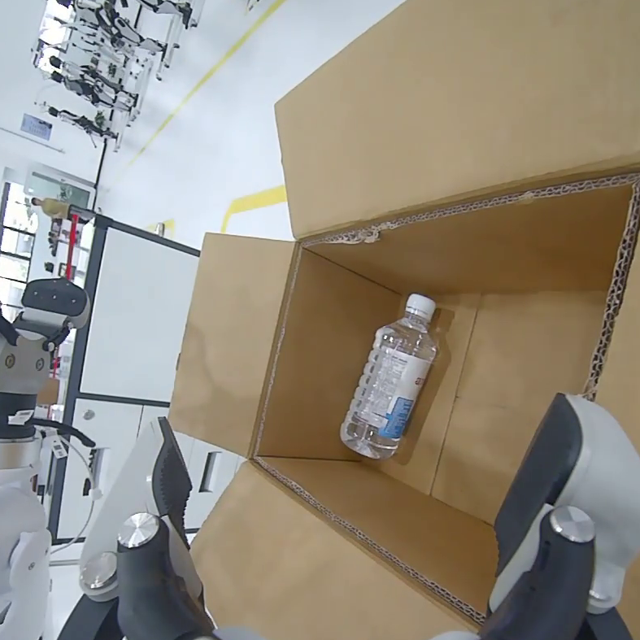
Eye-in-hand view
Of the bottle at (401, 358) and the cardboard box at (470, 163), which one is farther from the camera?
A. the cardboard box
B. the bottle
B
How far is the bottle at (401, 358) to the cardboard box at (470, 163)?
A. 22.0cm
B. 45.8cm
A
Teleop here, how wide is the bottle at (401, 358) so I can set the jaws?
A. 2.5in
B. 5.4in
A
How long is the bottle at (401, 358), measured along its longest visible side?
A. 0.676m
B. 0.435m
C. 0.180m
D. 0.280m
C
